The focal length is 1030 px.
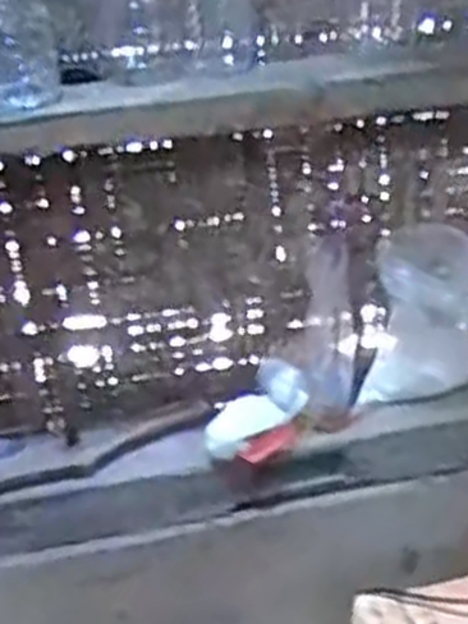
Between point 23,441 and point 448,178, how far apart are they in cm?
52.5

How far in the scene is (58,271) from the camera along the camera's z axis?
104.0cm

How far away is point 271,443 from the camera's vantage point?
1.04 m

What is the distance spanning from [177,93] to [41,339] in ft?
0.99

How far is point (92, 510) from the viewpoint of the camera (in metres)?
1.02

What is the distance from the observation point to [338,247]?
1085 mm

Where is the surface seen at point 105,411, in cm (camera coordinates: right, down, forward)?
(-13.7, 10.7, 109.7)

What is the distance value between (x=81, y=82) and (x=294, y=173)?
0.24 meters

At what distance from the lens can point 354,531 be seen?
3.554 feet

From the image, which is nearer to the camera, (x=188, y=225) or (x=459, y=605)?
(x=459, y=605)

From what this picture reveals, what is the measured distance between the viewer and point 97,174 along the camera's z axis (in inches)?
39.20

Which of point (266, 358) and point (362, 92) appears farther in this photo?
point (266, 358)

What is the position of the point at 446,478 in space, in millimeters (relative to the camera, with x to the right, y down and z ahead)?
(228, 179, 1082)

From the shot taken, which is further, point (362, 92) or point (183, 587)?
point (183, 587)

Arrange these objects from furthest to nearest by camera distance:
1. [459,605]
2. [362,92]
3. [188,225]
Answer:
1. [188,225]
2. [362,92]
3. [459,605]

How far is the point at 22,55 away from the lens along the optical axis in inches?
35.11

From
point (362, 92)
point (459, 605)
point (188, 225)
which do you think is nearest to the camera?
point (459, 605)

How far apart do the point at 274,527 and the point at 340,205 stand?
34.3 cm

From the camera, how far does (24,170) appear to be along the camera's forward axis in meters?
0.99

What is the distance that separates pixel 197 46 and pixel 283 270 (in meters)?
0.25

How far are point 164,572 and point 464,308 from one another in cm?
42.2

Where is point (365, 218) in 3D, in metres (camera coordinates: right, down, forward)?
(0.137, -0.097, 1.078)

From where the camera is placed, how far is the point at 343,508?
107.5 centimetres
